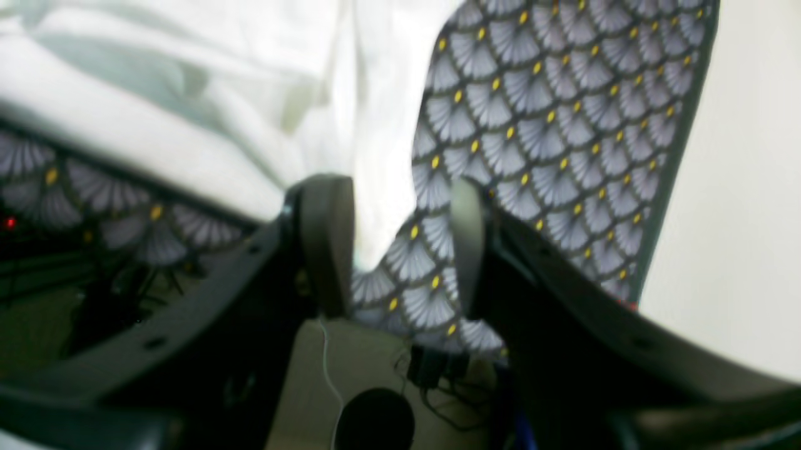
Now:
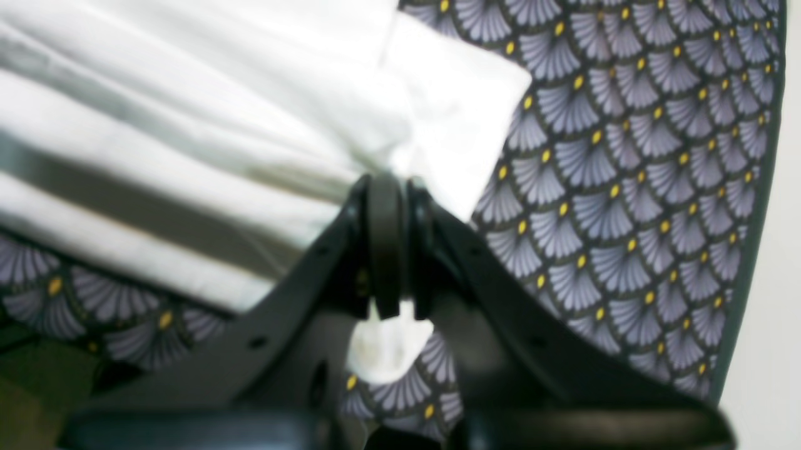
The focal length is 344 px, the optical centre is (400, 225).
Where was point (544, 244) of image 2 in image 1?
[493, 162]
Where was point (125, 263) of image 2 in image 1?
[117, 157]
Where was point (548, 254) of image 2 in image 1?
[496, 171]
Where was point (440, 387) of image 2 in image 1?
[402, 284]
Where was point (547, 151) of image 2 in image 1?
[496, 80]
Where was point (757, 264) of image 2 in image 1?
[673, 187]
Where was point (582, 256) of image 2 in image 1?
[525, 175]
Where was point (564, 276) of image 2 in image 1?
[510, 191]
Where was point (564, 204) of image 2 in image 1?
[511, 128]
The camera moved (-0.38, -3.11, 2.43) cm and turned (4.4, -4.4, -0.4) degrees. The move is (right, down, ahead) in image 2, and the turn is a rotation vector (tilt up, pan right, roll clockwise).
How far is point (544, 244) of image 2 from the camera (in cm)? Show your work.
Match in image 1: (493, 162)
Lens distortion: small
With the camera's turn undone = (493, 162) rotated by (-4.4, 4.4, 0.4) degrees = (521, 189)
Parallax in y = 189 - 244 = -55 px
Pixels from centre = 189 - 225 = -36 px
Depth = (focal length * move down - pixels from centre * move ahead) / parallax = (344 * (-3.11) - (-36) * 2.43) / (-55) = (-1069.84 - (-87.48)) / (-55) = -982.36 / (-55) = 17.9 cm
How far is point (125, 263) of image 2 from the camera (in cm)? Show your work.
Match in image 1: (117, 157)
Lens distortion: small
With the camera's turn undone = (117, 157) rotated by (-4.4, 4.4, 0.4) degrees = (162, 185)
Parallax in y = 185 - 263 = -78 px
Pixels from centre = 185 - 225 = -40 px
Depth = (focal length * move down - pixels from centre * move ahead) / parallax = (344 * (-3.11) - (-40) * 2.43) / (-78) = (-1069.84 - (-97.2)) / (-78) = -972.64 / (-78) = 12.5 cm
